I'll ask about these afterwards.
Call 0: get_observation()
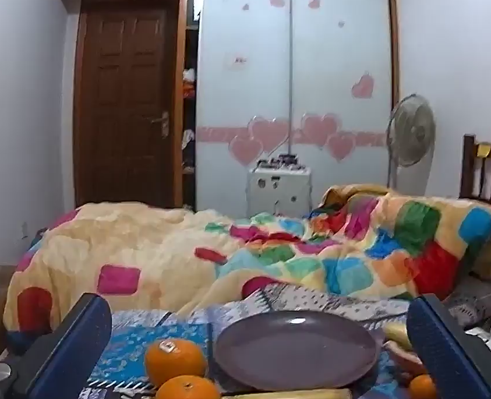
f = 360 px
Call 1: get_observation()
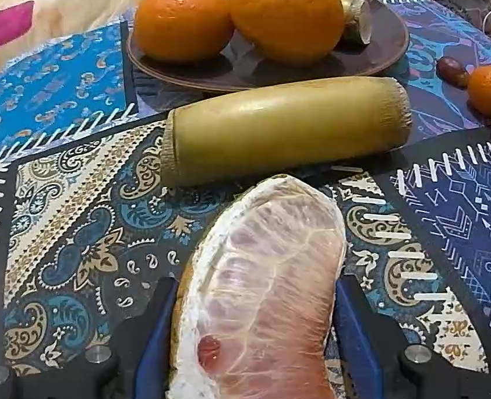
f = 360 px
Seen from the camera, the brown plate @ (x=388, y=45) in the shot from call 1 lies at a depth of 20.6 centimetres.
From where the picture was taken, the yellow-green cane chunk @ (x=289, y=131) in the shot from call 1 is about 14.2 centimetres away.
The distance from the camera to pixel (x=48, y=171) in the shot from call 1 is 17.5 centimetres.
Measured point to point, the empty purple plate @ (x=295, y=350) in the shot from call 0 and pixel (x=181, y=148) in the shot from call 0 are 190.8 centimetres apart.
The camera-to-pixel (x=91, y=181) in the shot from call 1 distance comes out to 16.9 centimetres.
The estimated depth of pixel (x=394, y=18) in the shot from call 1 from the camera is 22.3 centimetres.
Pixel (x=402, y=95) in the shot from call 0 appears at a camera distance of 231.1 centimetres.
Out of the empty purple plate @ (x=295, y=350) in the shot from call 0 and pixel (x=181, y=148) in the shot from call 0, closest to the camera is the empty purple plate @ (x=295, y=350) in the shot from call 0.
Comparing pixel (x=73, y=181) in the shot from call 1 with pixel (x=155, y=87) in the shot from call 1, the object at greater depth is pixel (x=155, y=87) in the shot from call 1.
